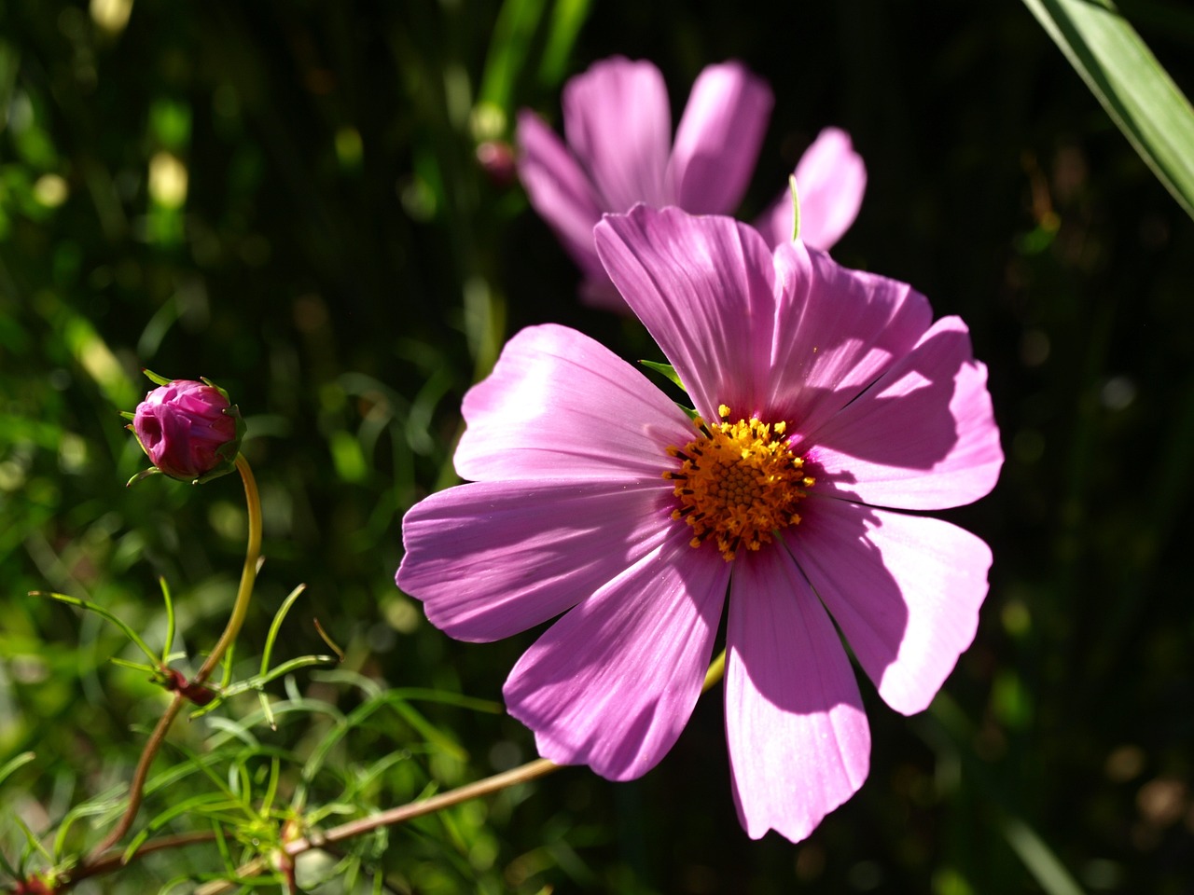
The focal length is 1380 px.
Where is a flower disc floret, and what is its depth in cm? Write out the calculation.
Pixel: (738, 484)
Edges: (699, 545), (780, 420)
Apparent size = √((780 - 699)² + (545 - 420)²) = 149 px
Actual size ≈ 1.8 cm
Depth = focal length · actual size / apparent size = 1380 · 1.8 / 149 = 16.7 cm
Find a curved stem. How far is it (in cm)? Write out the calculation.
Pixel: (205, 668)
Edges: (90, 861), (252, 472)
Apparent size = √((252 - 90)² + (861 - 472)²) = 421 px
Actual size ≈ 4.4 cm
Depth = focal length · actual size / apparent size = 1380 · 4.4 / 421 = 14.4 cm
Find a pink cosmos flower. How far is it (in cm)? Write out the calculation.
Pixel: (723, 516)
Edges: (517, 716), (928, 306)
Apparent size = √((928 - 517)² + (716 - 306)²) = 581 px
Actual size ≈ 6.7 cm
Depth = focal length · actual size / apparent size = 1380 · 6.7 / 581 = 15.9 cm
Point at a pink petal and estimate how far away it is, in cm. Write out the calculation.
Pixel: (788, 702)
Edges: (769, 552), (802, 838)
Apparent size = √((802 - 769)² + (838 - 552)²) = 288 px
Actual size ≈ 3.3 cm
Depth = focal length · actual size / apparent size = 1380 · 3.3 / 288 = 15.8 cm
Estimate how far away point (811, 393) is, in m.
0.164
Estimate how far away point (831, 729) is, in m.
0.153
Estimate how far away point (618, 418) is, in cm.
16.6
